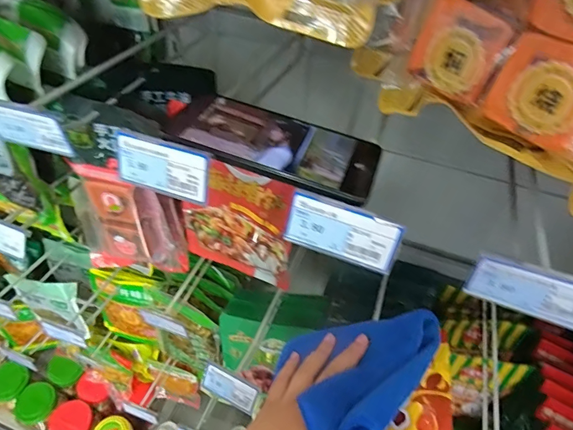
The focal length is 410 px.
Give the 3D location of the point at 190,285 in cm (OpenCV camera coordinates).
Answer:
(-17.1, 12.5, 72.5)

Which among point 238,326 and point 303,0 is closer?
point 303,0

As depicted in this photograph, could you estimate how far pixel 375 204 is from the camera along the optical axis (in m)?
0.726

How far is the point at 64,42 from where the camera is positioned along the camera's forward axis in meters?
0.493

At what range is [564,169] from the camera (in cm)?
25.6

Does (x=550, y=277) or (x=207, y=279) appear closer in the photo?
(x=550, y=277)

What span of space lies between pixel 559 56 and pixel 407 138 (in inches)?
17.54

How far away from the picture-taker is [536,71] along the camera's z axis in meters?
0.233

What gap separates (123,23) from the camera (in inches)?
24.89

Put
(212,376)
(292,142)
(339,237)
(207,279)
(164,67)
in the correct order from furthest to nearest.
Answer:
(207,279) > (212,376) > (164,67) > (292,142) > (339,237)

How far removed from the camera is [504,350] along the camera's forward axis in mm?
744

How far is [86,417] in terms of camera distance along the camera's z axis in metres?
1.073

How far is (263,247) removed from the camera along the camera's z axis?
50.8cm

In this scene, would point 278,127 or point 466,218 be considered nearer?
point 278,127

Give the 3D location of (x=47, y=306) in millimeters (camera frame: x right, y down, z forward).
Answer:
(-487, 187, 828)

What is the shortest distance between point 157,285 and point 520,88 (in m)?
0.677

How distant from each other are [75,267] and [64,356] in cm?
36.3

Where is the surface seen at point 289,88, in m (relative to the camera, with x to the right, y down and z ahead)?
(0.005, -0.199, 0.640)

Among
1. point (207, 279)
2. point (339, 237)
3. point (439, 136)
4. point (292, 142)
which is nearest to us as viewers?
point (339, 237)

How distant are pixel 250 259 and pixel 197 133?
25.1 centimetres

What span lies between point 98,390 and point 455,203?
103.3 cm

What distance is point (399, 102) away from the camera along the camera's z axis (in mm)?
323

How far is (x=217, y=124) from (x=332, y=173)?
0.102m
